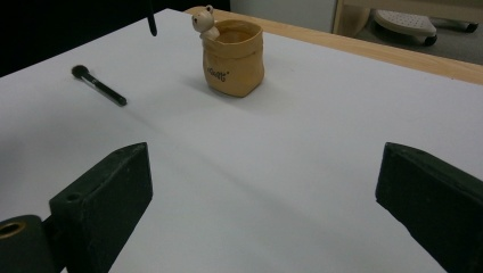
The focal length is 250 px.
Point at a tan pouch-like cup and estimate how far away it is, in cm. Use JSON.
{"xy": [234, 68], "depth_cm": 30.4}
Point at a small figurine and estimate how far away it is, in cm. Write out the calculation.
Pixel: (203, 19)
Edge pixels: (194, 26), (214, 21)
Apparent span = sqrt((214 - 194)^2 + (26 - 21)^2) = 21 px
Real span ≈ 2.4 cm
Depth = focal length * real span / apparent span = 250 * 2.4 / 21 = 28.6 cm
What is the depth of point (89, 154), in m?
0.29
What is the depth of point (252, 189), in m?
0.23
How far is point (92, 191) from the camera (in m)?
0.06
